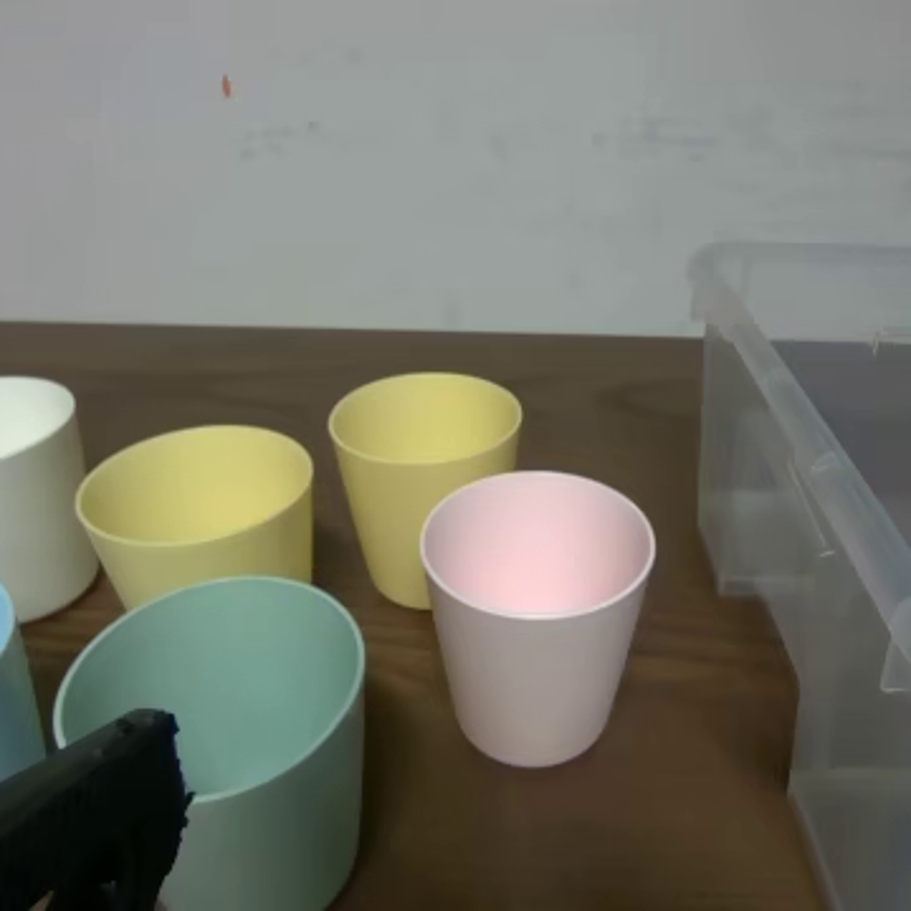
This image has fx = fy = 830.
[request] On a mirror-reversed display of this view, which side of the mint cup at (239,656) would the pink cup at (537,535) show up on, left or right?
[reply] left
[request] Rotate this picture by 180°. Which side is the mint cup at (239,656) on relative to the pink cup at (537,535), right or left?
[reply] right
